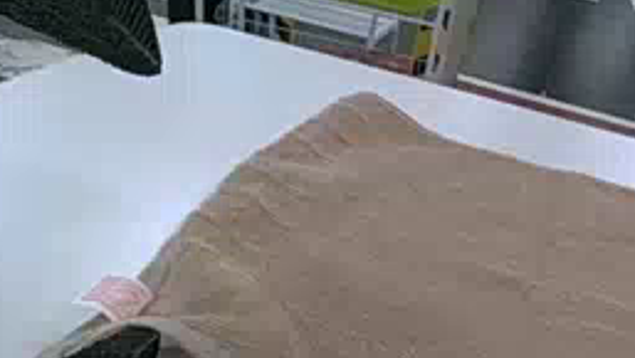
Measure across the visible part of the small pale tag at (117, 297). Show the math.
Physical span ≈ 2.2 cm
Edges: (102, 313), (135, 280)
Apparent span = √((135 − 102)² + (313 − 280)²) = 47 px
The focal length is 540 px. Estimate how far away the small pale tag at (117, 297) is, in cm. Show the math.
Depth = focal length × physical span ÷ apparent span = 540 × 2.2 ÷ 47 = 25.3 cm
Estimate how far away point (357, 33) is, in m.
1.822
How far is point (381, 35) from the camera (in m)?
1.866
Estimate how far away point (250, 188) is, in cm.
35.1
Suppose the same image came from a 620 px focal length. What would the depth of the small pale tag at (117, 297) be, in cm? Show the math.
Depth = focal length × physical span ÷ apparent span = 620 × 2.2 ÷ 47 = 29.0 cm
